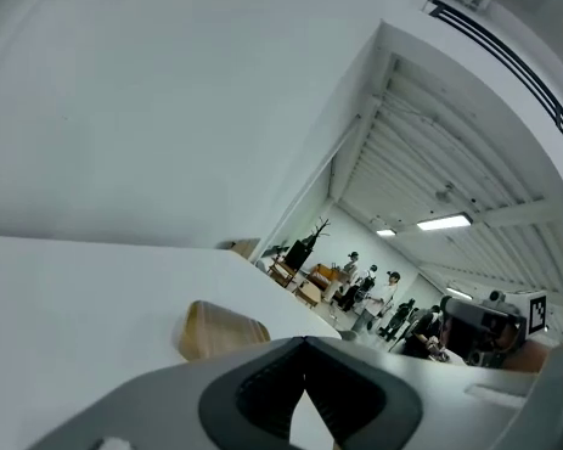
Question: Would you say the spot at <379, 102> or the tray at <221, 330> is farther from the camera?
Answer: The farther one is the spot at <379, 102>.

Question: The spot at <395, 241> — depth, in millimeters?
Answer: Close to 4125 millimeters.

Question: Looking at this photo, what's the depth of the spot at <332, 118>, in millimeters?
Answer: About 1328 millimeters.

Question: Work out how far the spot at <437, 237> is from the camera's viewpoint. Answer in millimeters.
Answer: Approximately 3211 millimeters.

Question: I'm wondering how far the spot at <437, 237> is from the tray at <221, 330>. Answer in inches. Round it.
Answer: Estimated: 181 inches.

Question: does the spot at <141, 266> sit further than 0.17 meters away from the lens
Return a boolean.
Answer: True

